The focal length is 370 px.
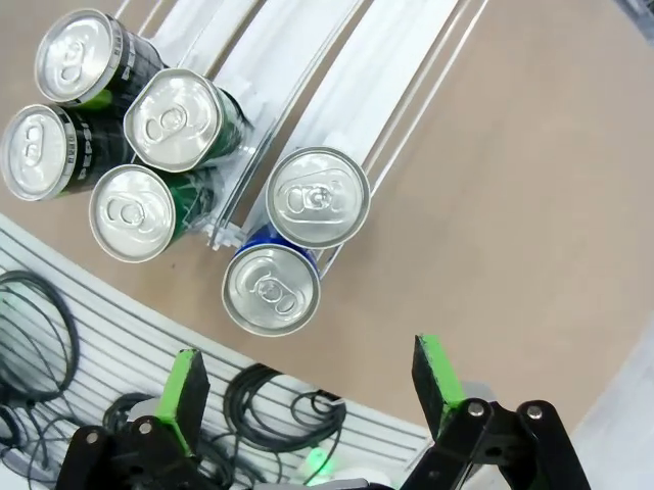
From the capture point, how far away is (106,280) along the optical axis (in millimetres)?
320

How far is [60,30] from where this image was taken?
138mm

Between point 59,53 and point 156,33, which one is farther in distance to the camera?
point 156,33

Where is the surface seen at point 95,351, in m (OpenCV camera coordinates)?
(-0.362, 0.154, 0.489)

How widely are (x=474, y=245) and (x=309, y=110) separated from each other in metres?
0.200

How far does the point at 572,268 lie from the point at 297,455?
50.3 centimetres

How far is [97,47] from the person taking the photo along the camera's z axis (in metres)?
0.144

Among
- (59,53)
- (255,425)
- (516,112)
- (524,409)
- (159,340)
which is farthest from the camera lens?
(255,425)

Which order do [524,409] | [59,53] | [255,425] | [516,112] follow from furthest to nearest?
[255,425], [516,112], [59,53], [524,409]

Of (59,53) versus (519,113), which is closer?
(59,53)

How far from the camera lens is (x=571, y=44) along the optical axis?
301 mm

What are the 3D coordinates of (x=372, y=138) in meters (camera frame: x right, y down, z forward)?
(0.038, -0.098, 0.305)

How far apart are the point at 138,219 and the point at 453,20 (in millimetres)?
316

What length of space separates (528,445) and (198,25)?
0.351 m

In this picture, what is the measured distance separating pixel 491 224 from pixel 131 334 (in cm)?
49.5

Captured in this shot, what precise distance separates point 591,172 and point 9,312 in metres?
0.857

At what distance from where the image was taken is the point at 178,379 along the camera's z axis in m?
0.111

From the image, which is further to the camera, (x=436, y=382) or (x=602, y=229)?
(x=602, y=229)

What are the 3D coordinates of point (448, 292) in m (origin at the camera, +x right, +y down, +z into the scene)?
(0.119, 0.039, 0.354)

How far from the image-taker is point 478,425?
8.8 centimetres

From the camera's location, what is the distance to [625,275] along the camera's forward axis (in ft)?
1.243

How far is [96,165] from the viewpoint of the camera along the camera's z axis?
19.1 centimetres

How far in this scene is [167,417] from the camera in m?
0.094
